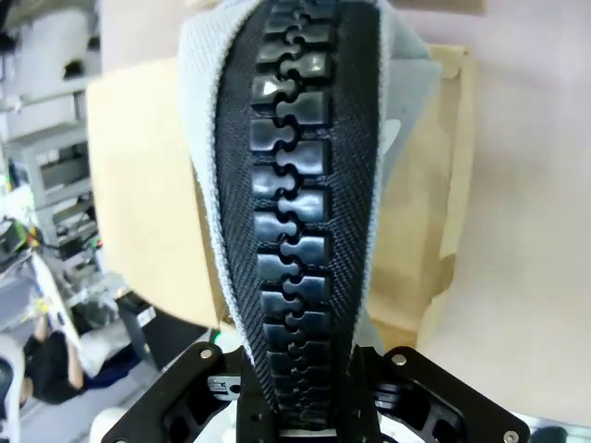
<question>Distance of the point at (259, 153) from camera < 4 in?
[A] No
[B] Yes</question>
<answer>B</answer>
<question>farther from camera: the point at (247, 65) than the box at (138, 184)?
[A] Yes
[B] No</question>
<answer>B</answer>
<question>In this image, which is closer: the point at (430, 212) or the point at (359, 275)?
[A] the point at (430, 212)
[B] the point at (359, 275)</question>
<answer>B</answer>
